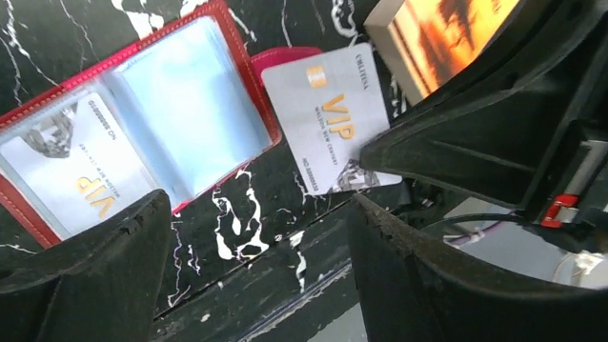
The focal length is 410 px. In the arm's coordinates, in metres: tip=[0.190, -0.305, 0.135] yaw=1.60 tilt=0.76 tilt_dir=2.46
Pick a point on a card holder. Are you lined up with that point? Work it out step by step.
Card holder: at (159, 120)
Where the gripper would land if lowered straight down: (158, 130)
Gap right in the image ≈ 0.000 m
Gap up in the image ≈ 0.006 m
Image right, in the arm's axes = (cos(yaw), sin(yaw)) = (cos(1.60), sin(1.60)) = (-0.029, 1.000)
Image up, in the arm's axes = (-sin(yaw), cos(yaw)) = (-1.000, -0.029)
Move = gap right · image right + gap up · image up = 0.000 · (-0.029, 1.000) + 0.006 · (-1.000, -0.029) = (-0.006, 0.000) m
New position = tip + move = (0.190, -0.305) + (-0.006, 0.000) = (0.184, -0.305) m
Distance to move = √((-0.006)² + 0.000²) = 0.006 m
Lined up (within 0.02 m)? 0.006 < 0.02, so yes
